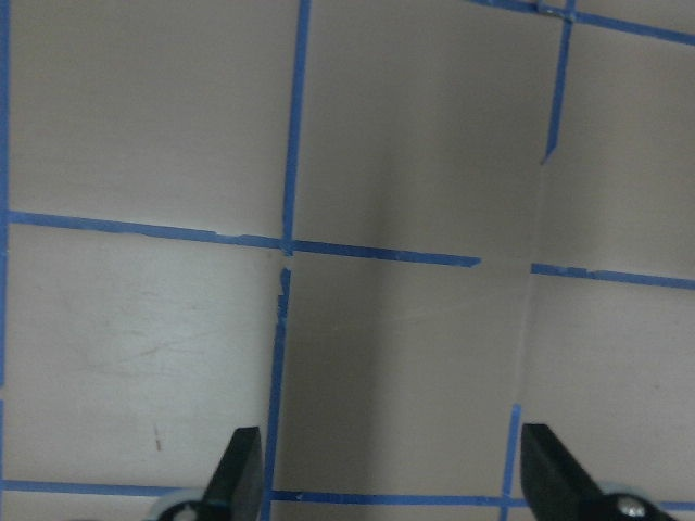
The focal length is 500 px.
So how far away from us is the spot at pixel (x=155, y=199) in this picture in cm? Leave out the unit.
45.9
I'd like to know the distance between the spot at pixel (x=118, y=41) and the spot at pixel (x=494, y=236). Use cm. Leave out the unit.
38.9
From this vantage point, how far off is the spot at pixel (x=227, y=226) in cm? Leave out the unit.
46.4
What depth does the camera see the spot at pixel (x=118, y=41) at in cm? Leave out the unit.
44.8
